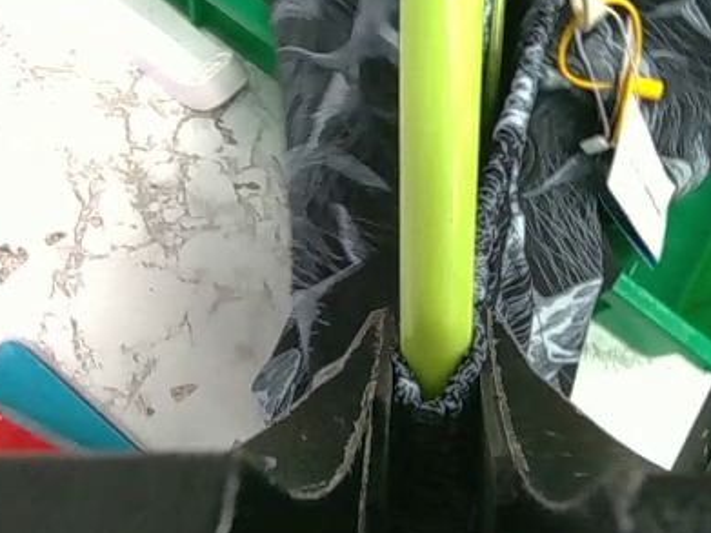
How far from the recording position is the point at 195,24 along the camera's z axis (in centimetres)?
36.1

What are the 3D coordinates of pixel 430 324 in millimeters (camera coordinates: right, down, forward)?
(12, 9, 113)

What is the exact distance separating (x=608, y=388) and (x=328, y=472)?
0.322 m

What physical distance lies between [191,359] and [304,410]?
0.811 feet

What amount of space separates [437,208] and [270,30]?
0.236 m

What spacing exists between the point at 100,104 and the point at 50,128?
2.5 centimetres

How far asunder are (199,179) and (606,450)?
30.5 centimetres

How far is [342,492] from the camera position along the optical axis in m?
0.065

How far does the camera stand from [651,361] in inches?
14.61

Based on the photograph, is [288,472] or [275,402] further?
[275,402]

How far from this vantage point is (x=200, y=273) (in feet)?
1.131

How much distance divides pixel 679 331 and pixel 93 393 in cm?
25.9

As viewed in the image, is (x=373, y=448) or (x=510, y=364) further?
(x=510, y=364)

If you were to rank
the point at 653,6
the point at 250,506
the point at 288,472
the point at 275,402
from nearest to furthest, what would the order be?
the point at 250,506 < the point at 288,472 < the point at 275,402 < the point at 653,6

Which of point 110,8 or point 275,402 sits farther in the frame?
point 110,8

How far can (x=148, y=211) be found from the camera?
13.74 inches

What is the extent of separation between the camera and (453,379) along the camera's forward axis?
0.116 meters

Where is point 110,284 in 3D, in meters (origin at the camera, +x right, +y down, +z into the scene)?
(-0.109, 0.008, 0.337)

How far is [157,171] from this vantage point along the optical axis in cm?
35.5

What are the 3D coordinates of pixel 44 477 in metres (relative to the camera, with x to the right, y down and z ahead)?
(-0.015, 0.010, 0.037)

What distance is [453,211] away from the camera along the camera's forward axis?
108 millimetres

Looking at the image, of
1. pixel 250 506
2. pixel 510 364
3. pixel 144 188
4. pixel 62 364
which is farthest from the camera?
pixel 144 188

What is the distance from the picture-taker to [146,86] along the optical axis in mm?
368
